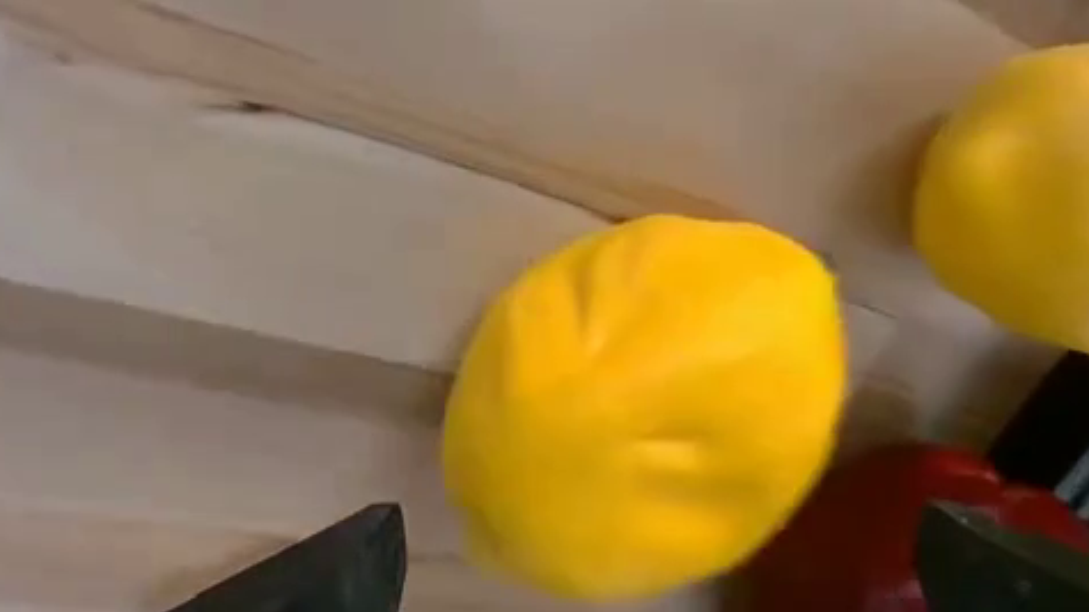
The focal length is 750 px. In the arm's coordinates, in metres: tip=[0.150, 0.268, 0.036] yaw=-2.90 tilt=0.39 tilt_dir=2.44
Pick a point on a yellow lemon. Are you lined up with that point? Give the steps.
Yellow lemon: pixel (647, 406)
Spot straight below the gripper: (673, 525)
Offset right in the picture ≈ -0.005 m
Offset up in the picture ≈ 0.023 m
Picture right, in the arm's axes = (cos(yaw), sin(yaw)) = (cos(-2.90), sin(-2.90)) = (-0.971, -0.239)
Picture up, in the arm's axes = (-sin(yaw), cos(yaw)) = (0.239, -0.971)
Move = offset right × picture right + offset up × picture up = -0.005 × (-0.971, -0.239) + 0.023 × (0.239, -0.971) = (0.010, -0.021) m
New position = tip + move = (0.150, 0.268) + (0.010, -0.021) = (0.160, 0.247) m
Distance to move = √(0.010² + (-0.021)²) = 0.023 m
Lined up (within 0.02 m)? 0.023 ≥ 0.02, so no
